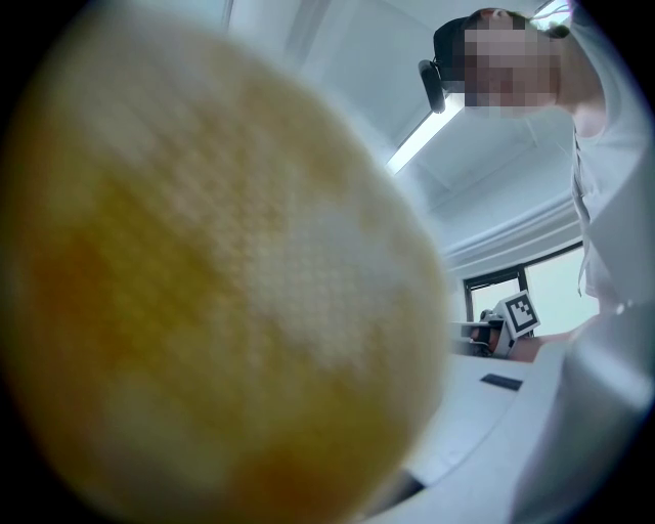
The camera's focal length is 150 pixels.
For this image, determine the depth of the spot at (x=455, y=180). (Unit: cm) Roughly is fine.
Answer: About 206 centimetres
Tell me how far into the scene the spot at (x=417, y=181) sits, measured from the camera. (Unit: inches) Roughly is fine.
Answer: About 93 inches
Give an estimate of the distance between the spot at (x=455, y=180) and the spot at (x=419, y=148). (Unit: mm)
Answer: About 1394 millimetres
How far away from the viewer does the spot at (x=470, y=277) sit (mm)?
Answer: About 1926 millimetres
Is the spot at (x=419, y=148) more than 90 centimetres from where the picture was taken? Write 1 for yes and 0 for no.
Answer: 1
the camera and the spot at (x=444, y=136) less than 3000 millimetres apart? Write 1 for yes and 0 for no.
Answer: 1
